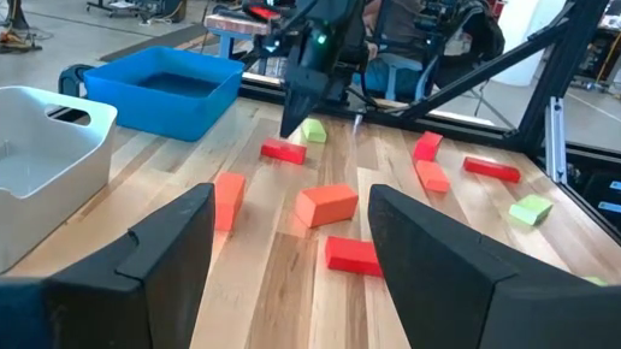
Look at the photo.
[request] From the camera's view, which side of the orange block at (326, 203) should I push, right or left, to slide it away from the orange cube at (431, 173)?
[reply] Right
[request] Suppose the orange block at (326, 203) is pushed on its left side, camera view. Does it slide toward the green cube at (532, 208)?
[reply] Yes
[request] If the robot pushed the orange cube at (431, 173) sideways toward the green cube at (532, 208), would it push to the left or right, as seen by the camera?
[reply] Right
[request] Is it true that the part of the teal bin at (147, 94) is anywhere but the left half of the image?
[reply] No
